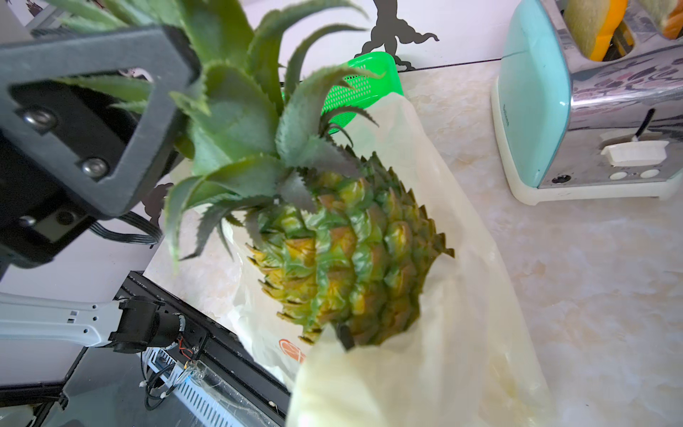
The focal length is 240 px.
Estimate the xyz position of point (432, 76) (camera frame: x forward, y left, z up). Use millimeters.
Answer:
(608, -253, 305)

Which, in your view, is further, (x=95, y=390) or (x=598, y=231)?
(x=95, y=390)

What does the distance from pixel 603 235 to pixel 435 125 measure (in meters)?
0.33

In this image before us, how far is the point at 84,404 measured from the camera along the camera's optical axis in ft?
1.85

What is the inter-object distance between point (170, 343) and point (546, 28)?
2.701 ft

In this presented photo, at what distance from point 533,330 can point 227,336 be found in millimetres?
531

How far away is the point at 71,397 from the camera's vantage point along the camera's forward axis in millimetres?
589

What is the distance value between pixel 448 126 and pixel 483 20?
237 millimetres

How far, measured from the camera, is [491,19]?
20.62 inches

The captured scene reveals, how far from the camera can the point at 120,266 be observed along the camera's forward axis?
0.71 meters

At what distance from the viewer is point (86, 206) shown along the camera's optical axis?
0.11m

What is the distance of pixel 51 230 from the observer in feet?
0.34

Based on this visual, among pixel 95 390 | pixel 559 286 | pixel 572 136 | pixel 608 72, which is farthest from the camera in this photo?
pixel 95 390

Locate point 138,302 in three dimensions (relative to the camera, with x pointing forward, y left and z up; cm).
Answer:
(46.6, 38.0, -17.6)

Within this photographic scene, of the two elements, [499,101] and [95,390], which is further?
[95,390]

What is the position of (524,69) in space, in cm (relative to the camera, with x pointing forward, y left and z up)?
(33.9, -27.2, 18.0)

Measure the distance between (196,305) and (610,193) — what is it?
31.11 inches

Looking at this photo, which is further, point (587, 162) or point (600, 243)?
point (600, 243)

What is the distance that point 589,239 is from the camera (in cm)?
34.5

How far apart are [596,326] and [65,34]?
0.52 meters

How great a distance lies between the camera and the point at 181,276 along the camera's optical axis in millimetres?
636

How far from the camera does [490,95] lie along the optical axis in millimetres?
517

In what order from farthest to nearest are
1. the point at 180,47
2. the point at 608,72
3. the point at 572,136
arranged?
1. the point at 572,136
2. the point at 608,72
3. the point at 180,47
